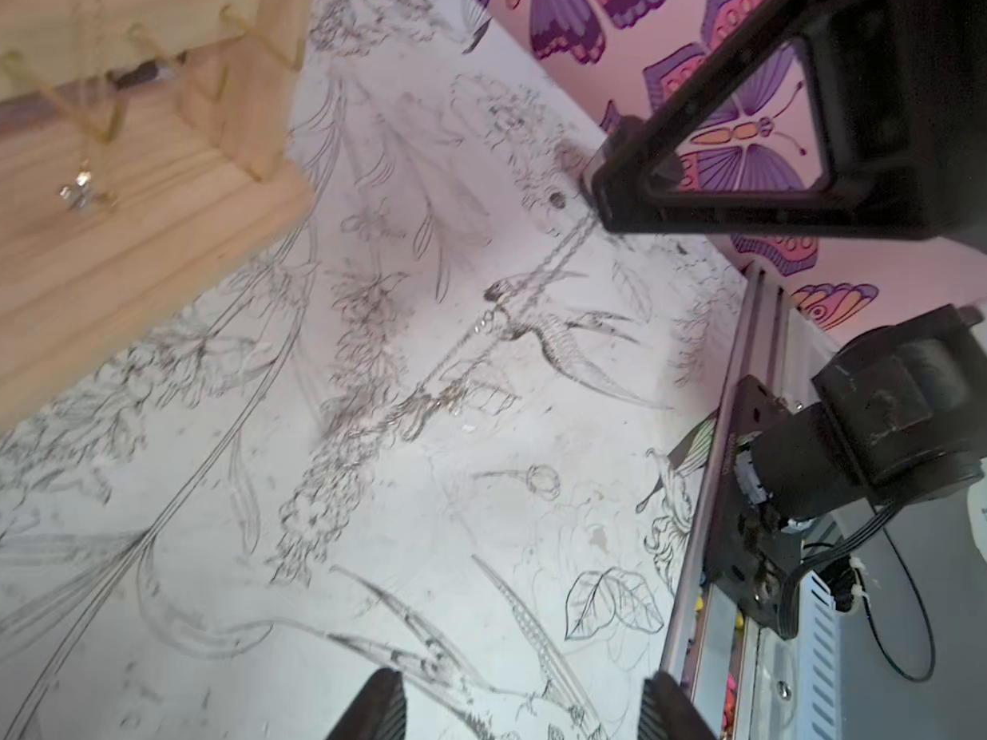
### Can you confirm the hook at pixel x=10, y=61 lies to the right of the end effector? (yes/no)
No

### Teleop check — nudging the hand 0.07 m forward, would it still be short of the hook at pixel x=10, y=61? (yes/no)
Yes

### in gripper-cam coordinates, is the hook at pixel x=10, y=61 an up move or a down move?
Up

